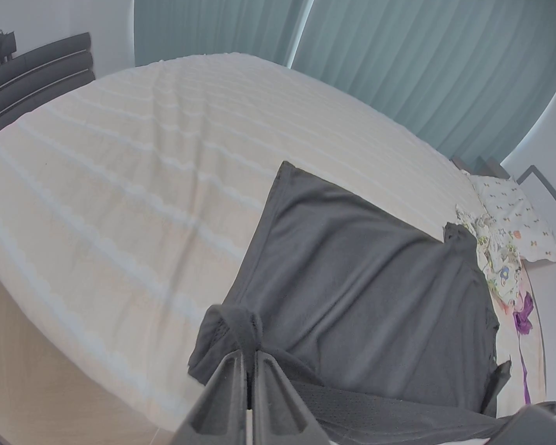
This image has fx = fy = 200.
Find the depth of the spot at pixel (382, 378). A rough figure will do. 17 centimeters
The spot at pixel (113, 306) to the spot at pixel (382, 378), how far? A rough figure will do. 28 centimeters
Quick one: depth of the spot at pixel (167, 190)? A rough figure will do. 23 centimeters
